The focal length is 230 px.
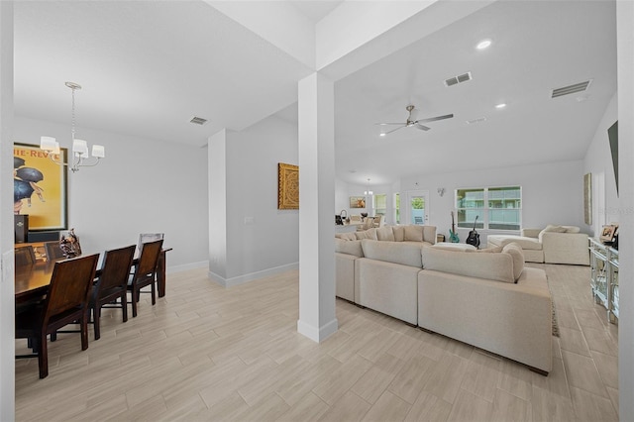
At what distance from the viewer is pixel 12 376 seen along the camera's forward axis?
0.94 metres

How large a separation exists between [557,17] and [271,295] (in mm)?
4380

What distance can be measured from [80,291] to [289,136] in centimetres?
404

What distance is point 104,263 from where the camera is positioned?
2.36 metres

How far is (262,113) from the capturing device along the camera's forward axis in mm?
3391

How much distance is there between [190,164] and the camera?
17.0 feet

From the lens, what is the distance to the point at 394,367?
1.90m

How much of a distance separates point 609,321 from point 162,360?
4.53m

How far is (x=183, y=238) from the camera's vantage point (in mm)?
5055

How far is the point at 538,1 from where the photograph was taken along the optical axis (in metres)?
1.95

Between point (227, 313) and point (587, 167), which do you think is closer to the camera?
point (227, 313)

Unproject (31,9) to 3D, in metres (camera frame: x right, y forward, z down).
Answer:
(-1.90, 1.56, -1.34)

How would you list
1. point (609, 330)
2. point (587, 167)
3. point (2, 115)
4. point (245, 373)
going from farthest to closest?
point (587, 167), point (609, 330), point (245, 373), point (2, 115)

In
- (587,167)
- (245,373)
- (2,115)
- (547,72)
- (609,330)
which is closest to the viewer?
(2,115)

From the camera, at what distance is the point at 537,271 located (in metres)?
2.35

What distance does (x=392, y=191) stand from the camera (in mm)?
11203

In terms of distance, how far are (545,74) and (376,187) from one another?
8.73 metres

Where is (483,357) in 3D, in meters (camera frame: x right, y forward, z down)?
(1.43, 2.01, 1.25)

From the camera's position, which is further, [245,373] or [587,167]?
[587,167]

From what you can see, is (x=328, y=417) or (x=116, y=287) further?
(x=116, y=287)

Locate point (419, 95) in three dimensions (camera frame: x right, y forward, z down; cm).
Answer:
(161, 368, -181)

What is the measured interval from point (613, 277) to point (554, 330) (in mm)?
927

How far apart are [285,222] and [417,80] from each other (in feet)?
11.0
